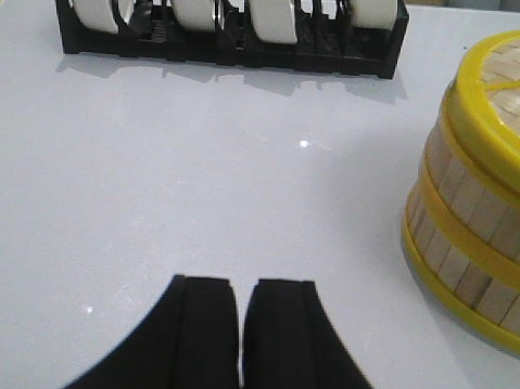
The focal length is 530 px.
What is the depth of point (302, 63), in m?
0.652
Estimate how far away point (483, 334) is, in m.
0.386
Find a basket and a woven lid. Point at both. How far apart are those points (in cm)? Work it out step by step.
Basket: pixel (496, 215), depth ≈ 33.3 cm
Woven lid: pixel (518, 99), depth ≈ 33.9 cm
Gap across the image ≈ 7.5 cm
Depth gap = 33.9 − 33.3 = 0.6 cm
Total distance = √(gap across the image² + depth gap²) = √(7.5² + 0.6²) = 7.5 cm
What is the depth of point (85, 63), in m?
0.642
